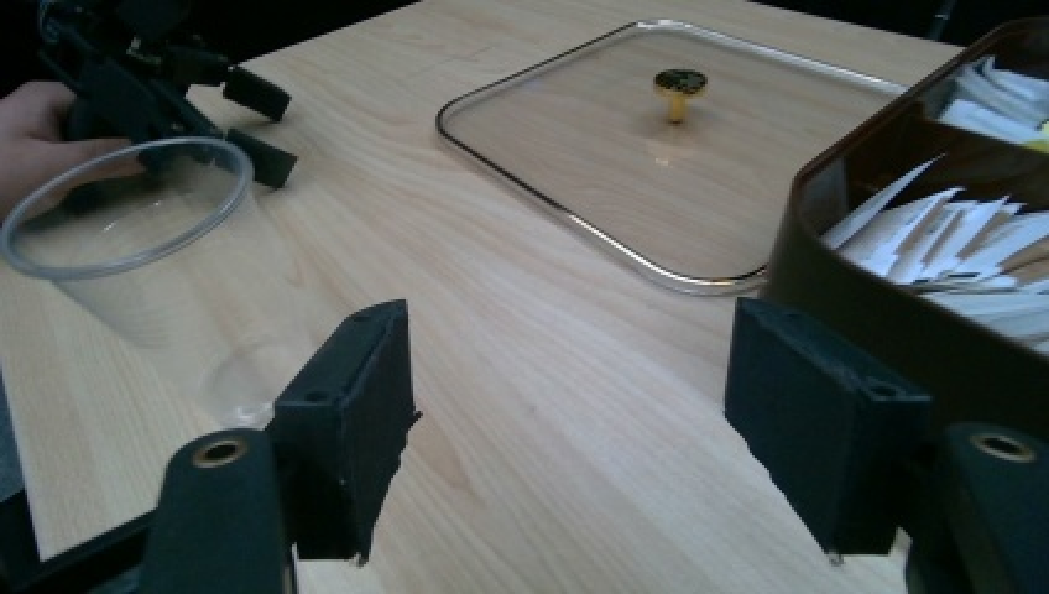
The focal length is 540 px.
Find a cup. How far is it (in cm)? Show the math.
Location: (191, 308)
Endpoints: (123, 338), (251, 170)
Size in pixels = √((251 - 123)² + (338 - 170)²) = 211 px
Actual size ≈ 6.3 cm
Distance = focal length · actual size / size in pixels = 540 · 6.3 / 211 = 16.1 cm
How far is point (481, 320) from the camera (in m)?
0.24
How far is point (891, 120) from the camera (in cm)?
22.6
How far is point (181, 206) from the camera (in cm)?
19.1
